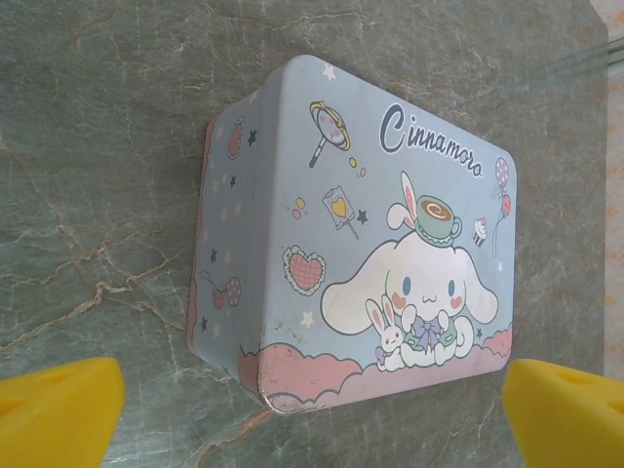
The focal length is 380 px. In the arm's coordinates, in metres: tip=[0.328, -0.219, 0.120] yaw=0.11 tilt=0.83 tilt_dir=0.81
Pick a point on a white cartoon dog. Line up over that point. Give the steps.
White cartoon dog: at (430, 282)
Going straight down, the gripper lands at: (164, 320)
Offset right in the picture: about 0.097 m
Offset up in the picture: about 0.015 m
Picture right, in the arm's axes = (cos(yaw), sin(yaw)) = (cos(0.11), sin(0.11)) = (0.994, 0.110)
Picture up, in the arm's axes = (-sin(yaw), cos(yaw)) = (-0.110, 0.994)
Move = offset right * picture right + offset up * picture up = 0.097 * (0.994, 0.110) + 0.015 * (-0.110, 0.994) = (0.095, 0.026) m
New position = tip + move = (0.328, -0.219) + (0.095, 0.026) = (0.423, -0.193) m
Distance to move = sqrt(0.095^2 + 0.026^2) = 0.098 m
Lined up to begin with (within 0.02 m)? 0.098 >= 0.02, so no
